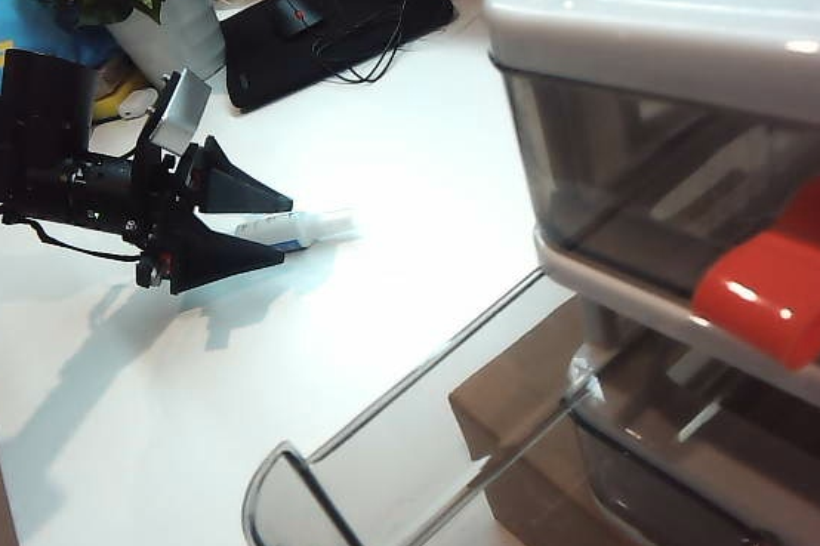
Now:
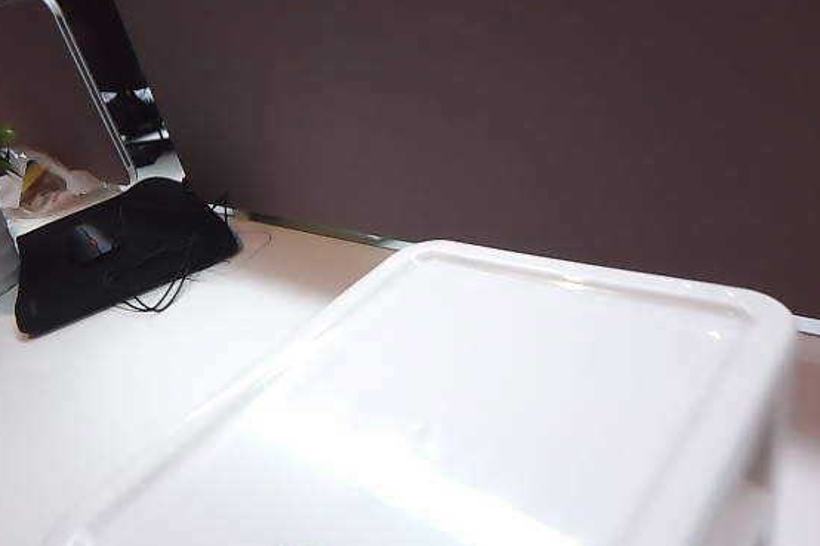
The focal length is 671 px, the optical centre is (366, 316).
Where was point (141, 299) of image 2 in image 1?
[354, 70]
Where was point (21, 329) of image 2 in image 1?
[234, 104]
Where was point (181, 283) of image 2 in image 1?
[393, 53]
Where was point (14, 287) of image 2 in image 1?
[221, 69]
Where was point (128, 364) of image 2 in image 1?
[345, 130]
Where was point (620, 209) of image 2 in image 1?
out of view
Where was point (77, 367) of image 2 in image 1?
[294, 135]
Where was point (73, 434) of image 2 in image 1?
[298, 193]
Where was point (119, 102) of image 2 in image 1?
out of view
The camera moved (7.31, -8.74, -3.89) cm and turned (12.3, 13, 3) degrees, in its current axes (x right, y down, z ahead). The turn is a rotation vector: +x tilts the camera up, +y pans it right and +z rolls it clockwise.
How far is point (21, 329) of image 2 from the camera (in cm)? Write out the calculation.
Match in image 1: (234, 104)
Lens distortion: small
Without the rotation = (234, 104) rotated by (-12.3, -13, -3) degrees = (67, 257)
Parallax in y = 257 - 329 = -72 px
Pixels from centre = 257 - 316 = -59 px
Depth = (focal length × move down - pixels from centre × move ahead) / parallax = (671 × (-8.74) - (-59) × (-3.89)) / (-72) = (-5864.54 - 229.51) / (-72) = -6094.05 / (-72) = 84.6 cm
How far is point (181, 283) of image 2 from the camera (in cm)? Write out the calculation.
Match in image 1: (393, 53)
Lens distortion: small
Without the rotation = (393, 53) rotated by (-12.3, -13, -3) degrees = (232, 209)
Parallax in y = 209 - 283 = -74 px
Pixels from centre = 209 - 316 = -107 px
Depth = (focal length × move down - pixels from centre × move ahead) / parallax = (671 × (-8.74) - (-107) × (-3.89)) / (-74) = (-5864.54 - 416.23) / (-74) = -6280.77 / (-74) = 84.9 cm
